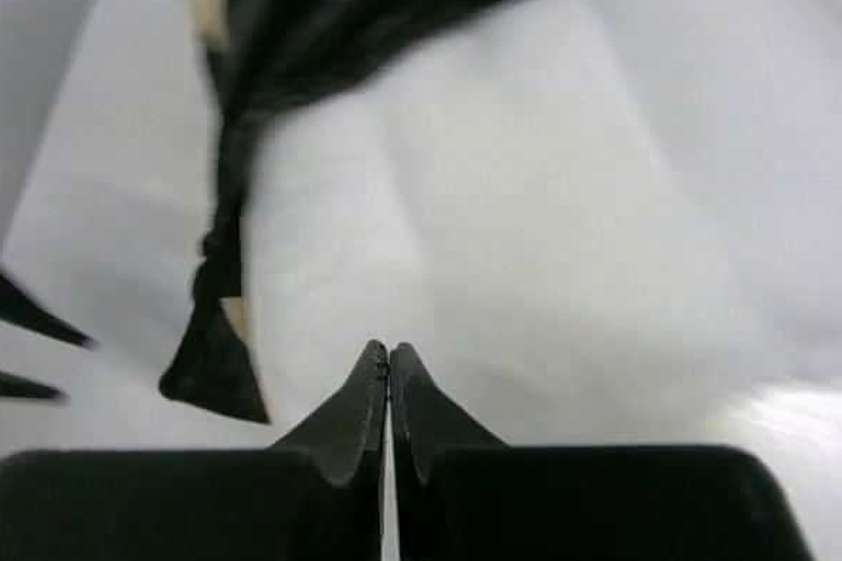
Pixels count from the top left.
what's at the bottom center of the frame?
black gripper fingertips
left or right of the jaws: the point @ (545, 177)
right
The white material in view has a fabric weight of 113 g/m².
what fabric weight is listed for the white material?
113 g/m²
How far in the gripper's pointing direction does the point @ (545, 177) lie beyond the fingertips in cm?
13.2 cm
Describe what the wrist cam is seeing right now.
A close, blurry view of white material with soft creases, with a dark fabric-like piece with some tan patches running along its upper left. Black gripper fingers are at the bottom with their tips together, and two more dark pointed tips poke in from the left edge. There's a bright shiny patch at the lower right.
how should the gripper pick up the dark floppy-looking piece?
Pinch it gently at a loose edge or fold and lift slowly so it doesn't snag.
